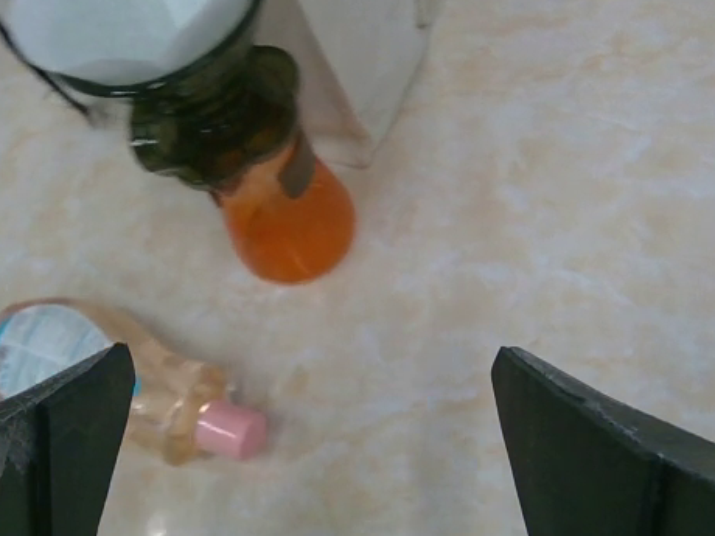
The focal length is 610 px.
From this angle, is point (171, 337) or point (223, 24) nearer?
point (223, 24)

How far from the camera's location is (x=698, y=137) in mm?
404

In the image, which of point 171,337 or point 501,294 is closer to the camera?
point 501,294

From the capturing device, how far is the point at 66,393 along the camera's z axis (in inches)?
4.23

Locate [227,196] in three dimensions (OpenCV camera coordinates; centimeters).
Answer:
(-7.2, -3.9, 33.3)

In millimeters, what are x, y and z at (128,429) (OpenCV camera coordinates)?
(-137, 97, 356)

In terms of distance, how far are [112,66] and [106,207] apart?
0.286m

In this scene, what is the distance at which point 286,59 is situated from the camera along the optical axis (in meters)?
0.325

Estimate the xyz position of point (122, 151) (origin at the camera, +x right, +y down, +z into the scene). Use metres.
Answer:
(-0.201, -0.100, 0.511)

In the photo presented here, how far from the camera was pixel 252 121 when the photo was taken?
30.2 cm

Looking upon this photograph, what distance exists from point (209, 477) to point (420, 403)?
0.456 ft

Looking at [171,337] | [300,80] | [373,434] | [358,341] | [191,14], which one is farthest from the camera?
[171,337]

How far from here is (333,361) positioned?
38.9cm

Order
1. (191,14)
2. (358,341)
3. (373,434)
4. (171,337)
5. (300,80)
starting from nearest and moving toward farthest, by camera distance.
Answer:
(191,14) → (300,80) → (373,434) → (358,341) → (171,337)

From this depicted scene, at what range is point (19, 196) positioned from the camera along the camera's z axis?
0.515 metres

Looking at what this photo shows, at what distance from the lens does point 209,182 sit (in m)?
0.301

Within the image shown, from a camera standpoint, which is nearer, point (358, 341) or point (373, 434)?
point (373, 434)

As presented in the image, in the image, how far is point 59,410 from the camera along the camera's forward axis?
105 millimetres

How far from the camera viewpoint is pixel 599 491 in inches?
3.77

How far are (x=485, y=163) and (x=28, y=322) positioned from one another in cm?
32.7

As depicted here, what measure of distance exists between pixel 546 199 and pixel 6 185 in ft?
1.482

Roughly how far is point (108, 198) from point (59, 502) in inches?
16.87

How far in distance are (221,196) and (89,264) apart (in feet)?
0.611
